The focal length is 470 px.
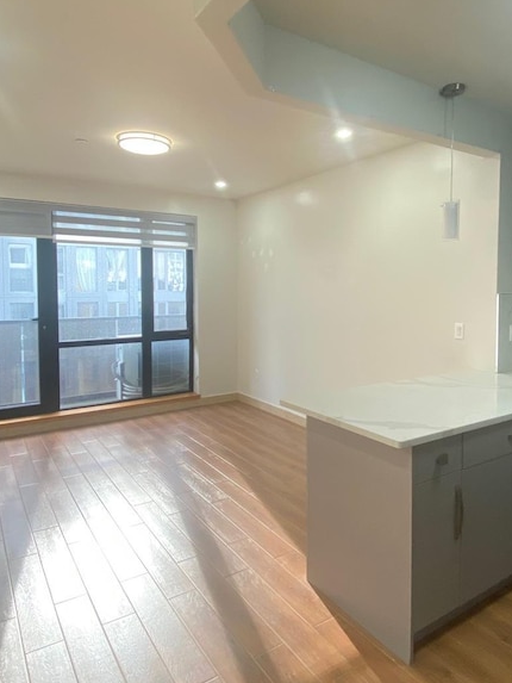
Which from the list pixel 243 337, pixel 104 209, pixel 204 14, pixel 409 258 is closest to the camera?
pixel 204 14

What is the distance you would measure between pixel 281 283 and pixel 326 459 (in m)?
3.29

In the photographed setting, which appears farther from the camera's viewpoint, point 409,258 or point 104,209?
point 104,209

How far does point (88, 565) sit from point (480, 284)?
9.47 feet

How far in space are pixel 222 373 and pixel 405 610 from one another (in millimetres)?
4411

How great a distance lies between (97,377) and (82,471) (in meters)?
1.80

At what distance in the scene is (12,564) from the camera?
104 inches

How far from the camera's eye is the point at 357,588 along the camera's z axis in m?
2.06

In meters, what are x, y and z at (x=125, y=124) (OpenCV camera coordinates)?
(-0.89, -1.49, 3.20)

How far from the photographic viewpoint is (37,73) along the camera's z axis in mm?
2442

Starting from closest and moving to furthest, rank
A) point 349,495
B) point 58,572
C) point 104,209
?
point 349,495, point 58,572, point 104,209

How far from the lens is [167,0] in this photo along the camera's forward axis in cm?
178

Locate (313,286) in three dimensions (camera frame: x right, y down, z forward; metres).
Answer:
(0.59, -0.57, 4.71)

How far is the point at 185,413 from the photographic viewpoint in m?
5.66

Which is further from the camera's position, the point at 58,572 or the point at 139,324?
the point at 139,324

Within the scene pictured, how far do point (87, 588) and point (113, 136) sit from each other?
2917 mm

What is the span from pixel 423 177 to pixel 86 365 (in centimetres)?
404

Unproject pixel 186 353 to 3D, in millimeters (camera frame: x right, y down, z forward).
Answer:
(-868, 131, 6065)

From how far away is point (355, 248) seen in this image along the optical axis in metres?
4.15

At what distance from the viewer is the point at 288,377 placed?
522 centimetres

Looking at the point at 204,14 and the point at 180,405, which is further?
the point at 180,405

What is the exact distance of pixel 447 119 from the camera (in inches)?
101

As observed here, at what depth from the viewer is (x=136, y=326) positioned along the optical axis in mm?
5678
